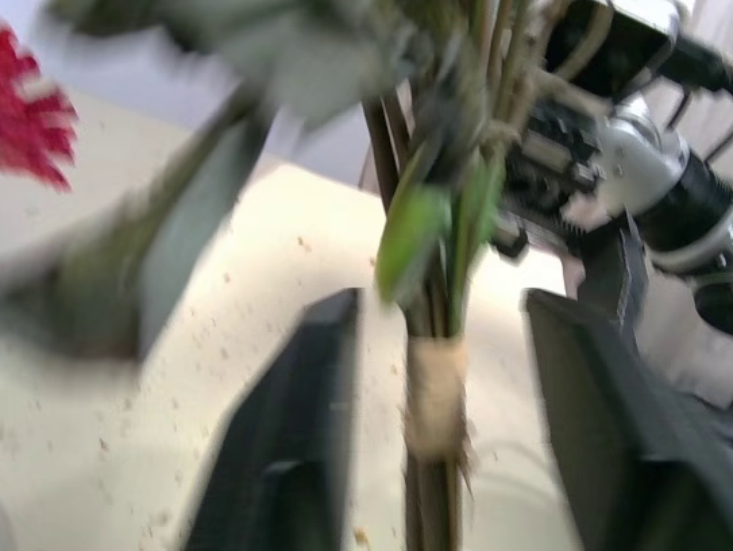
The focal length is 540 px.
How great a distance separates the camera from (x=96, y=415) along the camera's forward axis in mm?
296

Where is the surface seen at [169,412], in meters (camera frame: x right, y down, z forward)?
(-0.114, 0.079, 0.310)

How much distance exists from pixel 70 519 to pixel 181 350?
0.127m

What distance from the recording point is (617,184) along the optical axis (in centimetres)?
28.9

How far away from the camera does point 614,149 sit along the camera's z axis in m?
0.273

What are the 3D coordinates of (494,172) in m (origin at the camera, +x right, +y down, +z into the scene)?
(0.025, -0.020, 0.103)

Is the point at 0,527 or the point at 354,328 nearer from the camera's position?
the point at 354,328

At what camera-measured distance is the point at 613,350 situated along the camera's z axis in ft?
0.261

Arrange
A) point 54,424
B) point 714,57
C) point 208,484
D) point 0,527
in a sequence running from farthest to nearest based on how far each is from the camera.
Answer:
point 54,424
point 0,527
point 714,57
point 208,484

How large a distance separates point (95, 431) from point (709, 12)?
1212 millimetres

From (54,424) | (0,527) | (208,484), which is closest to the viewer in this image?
(208,484)

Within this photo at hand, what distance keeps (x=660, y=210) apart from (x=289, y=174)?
482 mm

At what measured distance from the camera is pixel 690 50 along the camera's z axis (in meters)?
0.185

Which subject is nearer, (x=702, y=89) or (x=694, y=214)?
(x=702, y=89)

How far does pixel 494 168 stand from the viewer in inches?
4.05

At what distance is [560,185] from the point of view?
0.211m

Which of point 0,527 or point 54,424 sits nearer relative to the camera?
point 0,527

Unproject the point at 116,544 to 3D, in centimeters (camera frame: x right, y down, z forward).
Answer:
(-11.2, 12.1, 24.0)

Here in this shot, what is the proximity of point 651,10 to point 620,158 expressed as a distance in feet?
0.367

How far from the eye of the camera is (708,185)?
0.946ft

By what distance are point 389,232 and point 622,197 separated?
24.8 centimetres

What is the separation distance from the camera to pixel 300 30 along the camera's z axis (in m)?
0.089
